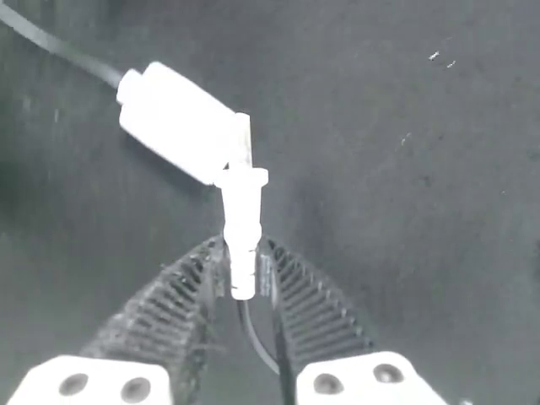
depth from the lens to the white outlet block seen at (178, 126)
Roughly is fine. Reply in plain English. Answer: Maybe 16 cm.
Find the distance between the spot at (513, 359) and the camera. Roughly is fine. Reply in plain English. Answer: Its depth is about 21 cm.
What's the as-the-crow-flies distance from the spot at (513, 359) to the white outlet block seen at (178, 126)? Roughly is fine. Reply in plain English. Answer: Roughly 22 cm in a straight line.
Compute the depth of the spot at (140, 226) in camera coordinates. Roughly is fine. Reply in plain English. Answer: About 18 cm from the camera.
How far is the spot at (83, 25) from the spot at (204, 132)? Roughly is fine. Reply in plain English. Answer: That's roughly 7 cm.
